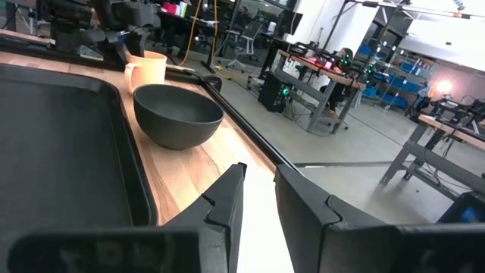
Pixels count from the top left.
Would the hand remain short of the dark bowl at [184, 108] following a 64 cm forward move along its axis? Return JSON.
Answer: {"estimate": false}
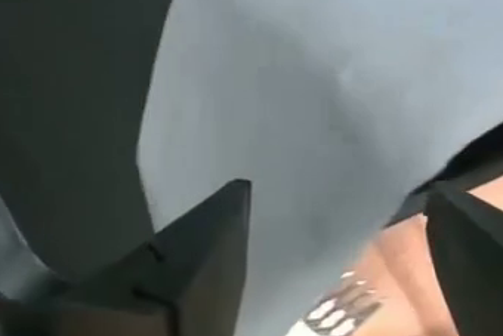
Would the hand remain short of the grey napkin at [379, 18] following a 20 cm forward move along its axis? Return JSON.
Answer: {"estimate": false}
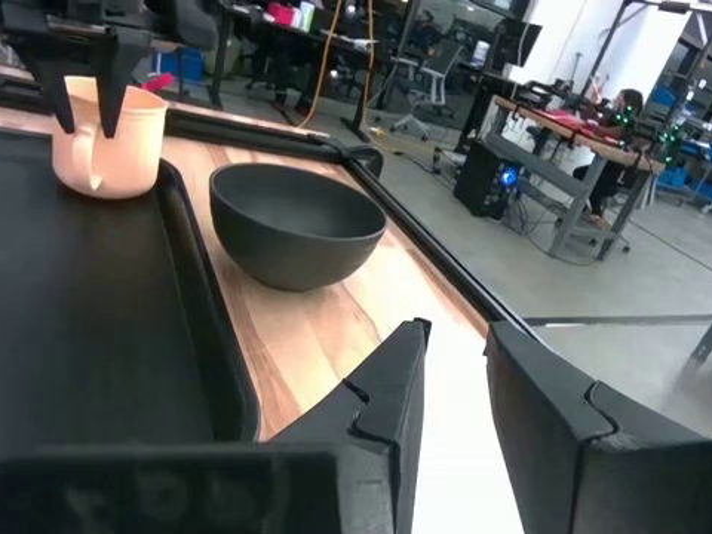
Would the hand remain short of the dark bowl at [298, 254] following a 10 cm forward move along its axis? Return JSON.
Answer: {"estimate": true}
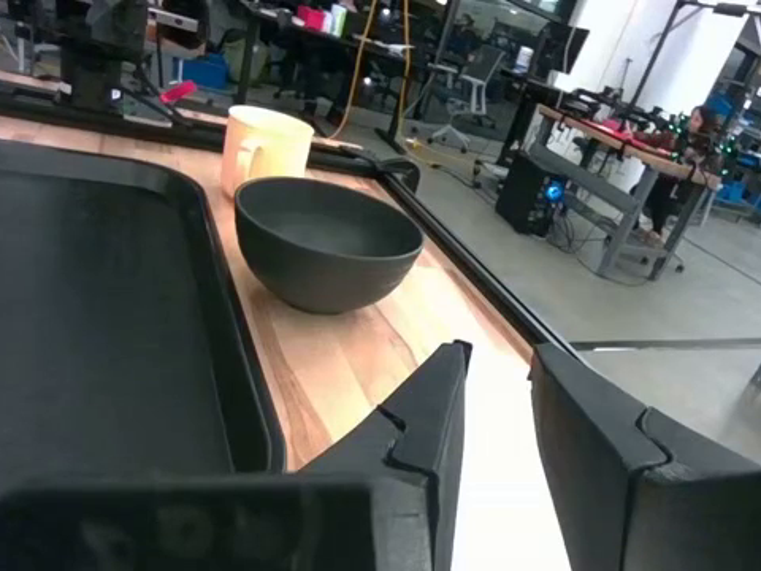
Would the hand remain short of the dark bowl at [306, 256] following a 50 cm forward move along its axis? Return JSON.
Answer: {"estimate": false}
